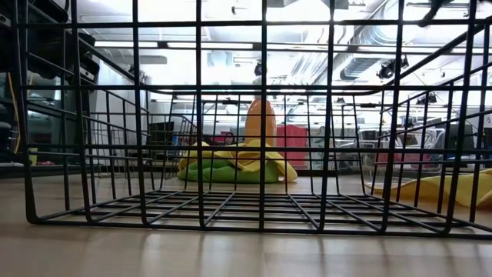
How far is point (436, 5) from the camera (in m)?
0.443
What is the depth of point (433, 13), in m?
0.445
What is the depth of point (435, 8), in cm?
43.7
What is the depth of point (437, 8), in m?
0.438
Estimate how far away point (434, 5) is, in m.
0.442
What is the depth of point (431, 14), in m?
0.446
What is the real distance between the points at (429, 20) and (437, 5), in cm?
2.4
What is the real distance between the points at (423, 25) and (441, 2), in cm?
4.8
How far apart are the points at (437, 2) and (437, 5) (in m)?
0.009
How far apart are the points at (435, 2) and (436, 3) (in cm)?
0.4
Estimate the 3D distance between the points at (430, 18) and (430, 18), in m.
0.002
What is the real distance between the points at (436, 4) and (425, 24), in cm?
3.4
